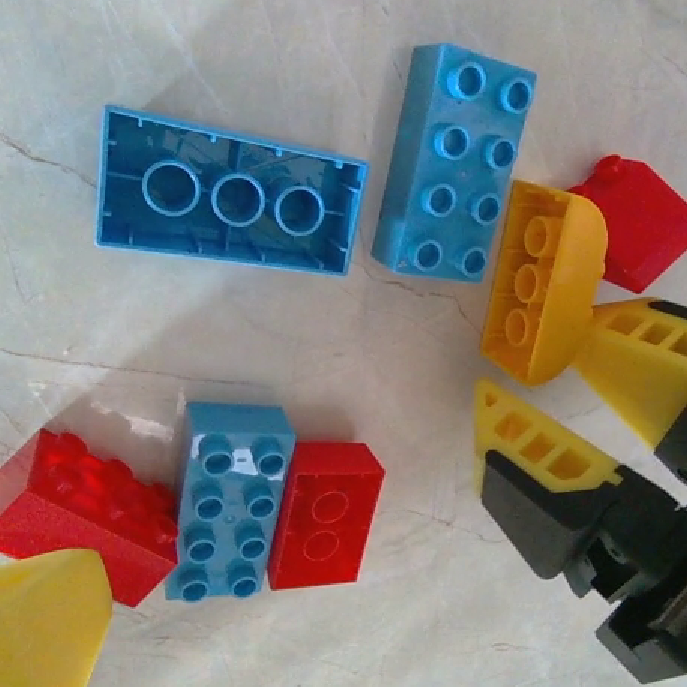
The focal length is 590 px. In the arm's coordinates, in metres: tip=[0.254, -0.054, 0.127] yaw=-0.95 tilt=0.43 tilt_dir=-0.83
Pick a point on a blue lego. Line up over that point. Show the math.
Blue lego: pixel (233, 498)
Going straight down, the gripper lands at: (250, 343)
Offset right in the picture ≈ -0.014 m
Offset up in the picture ≈ -0.044 m
Picture right, in the arm's axes = (cos(yaw), sin(yaw)) = (cos(-0.95), sin(-0.95)) = (0.582, -0.813)
Picture up, in the arm's axes = (-sin(yaw), cos(yaw)) = (0.813, 0.582)
Move = offset right * picture right + offset up * picture up = -0.014 * (0.582, -0.813) + (-0.044) * (0.813, 0.582) = (-0.044, -0.014) m
Target = tip + move = (0.254, -0.054) + (-0.044, -0.014) = (0.210, -0.068) m
Length of the move = sqrt((-0.044)^2 + (-0.014)^2) = 0.046 m
Lined up before moving (within 0.02 m)? 0.046 >= 0.02, so no
